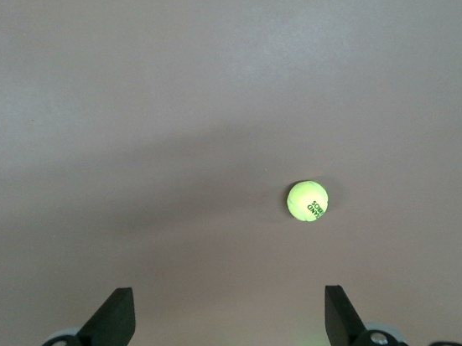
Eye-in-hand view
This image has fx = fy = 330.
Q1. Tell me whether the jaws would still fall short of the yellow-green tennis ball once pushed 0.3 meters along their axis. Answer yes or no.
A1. yes

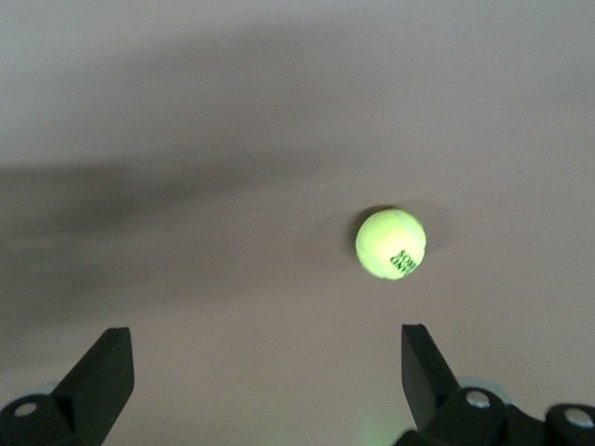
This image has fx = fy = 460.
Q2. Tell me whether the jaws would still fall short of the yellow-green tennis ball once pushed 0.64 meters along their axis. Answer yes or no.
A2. no

